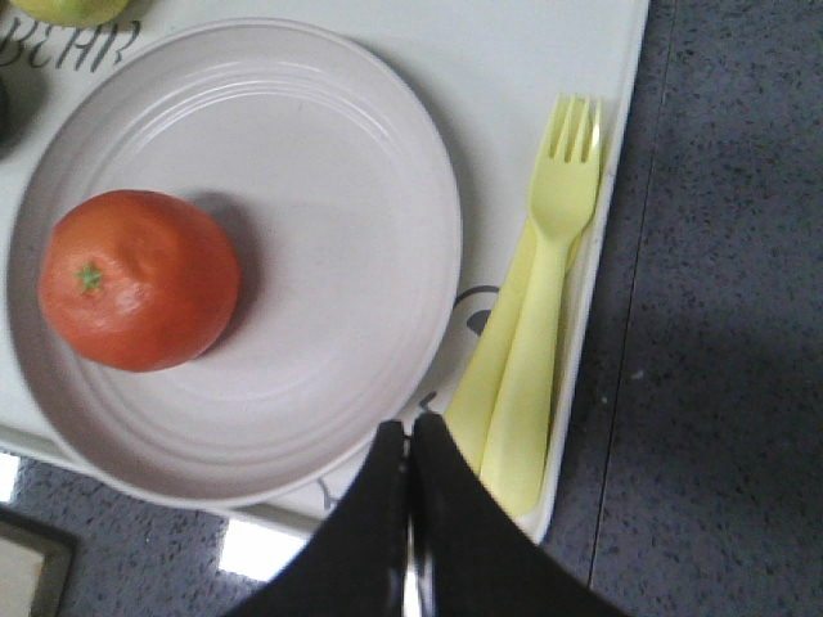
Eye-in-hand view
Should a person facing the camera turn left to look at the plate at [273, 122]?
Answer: no
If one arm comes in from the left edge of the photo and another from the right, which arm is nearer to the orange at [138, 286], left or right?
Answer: left
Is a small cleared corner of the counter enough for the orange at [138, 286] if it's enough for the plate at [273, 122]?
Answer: yes
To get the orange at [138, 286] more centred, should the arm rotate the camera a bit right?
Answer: no
